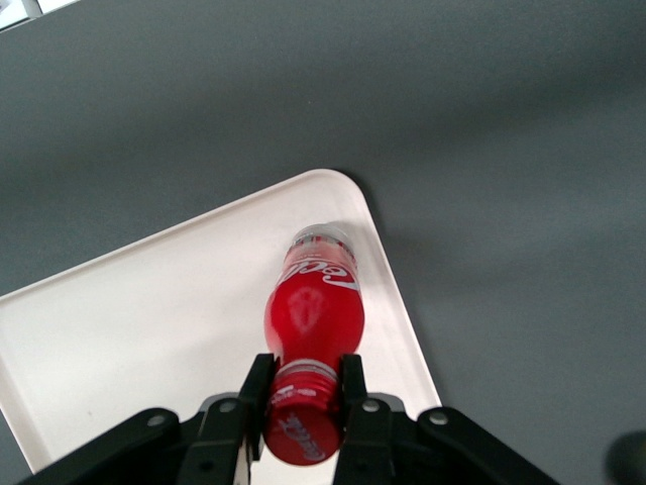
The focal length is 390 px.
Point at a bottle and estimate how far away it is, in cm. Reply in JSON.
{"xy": [315, 307], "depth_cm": 16.8}
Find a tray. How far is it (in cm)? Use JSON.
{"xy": [153, 323], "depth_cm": 33.3}
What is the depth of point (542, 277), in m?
0.302
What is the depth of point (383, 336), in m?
0.318
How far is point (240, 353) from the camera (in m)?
0.331
